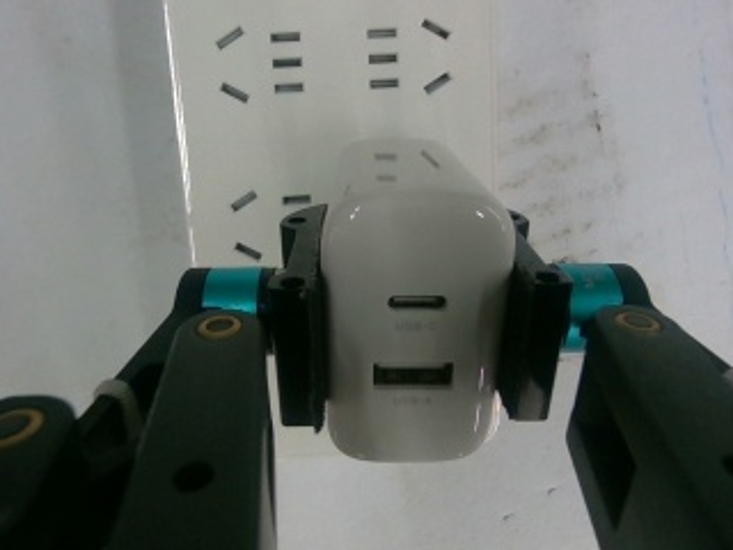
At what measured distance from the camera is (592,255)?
0.573ft

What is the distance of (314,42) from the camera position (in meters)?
0.13

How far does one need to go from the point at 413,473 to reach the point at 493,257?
0.12 metres

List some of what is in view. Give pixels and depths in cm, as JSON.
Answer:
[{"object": "white USB charger", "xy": [418, 333], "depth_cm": 9.2}]

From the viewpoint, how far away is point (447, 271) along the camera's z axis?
0.09 metres

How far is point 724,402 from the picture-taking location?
0.06m

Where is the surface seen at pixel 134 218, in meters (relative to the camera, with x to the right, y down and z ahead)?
(-0.076, -0.018, 0.162)

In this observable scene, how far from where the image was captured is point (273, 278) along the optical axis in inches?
3.32

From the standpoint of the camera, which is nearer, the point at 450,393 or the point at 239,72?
the point at 450,393

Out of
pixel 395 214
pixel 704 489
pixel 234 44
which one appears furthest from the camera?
pixel 234 44

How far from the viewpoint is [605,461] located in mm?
71

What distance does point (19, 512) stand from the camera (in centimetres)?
4.5

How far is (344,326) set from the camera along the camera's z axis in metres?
0.09

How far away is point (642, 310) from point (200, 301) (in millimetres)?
75

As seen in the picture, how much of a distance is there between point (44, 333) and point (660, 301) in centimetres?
21.6

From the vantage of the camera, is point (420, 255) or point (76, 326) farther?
point (76, 326)

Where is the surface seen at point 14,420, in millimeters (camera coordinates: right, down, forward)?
(-40, 17, 56)

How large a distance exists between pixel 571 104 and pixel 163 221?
140 millimetres
